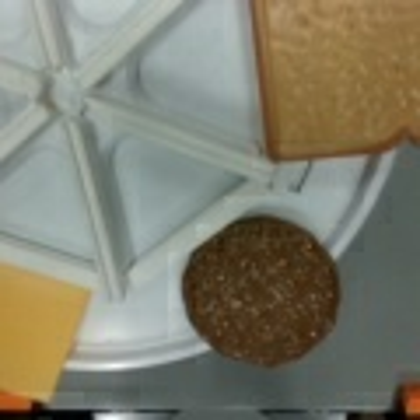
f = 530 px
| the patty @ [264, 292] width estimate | 7 cm |
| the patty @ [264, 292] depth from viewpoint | 25 cm |
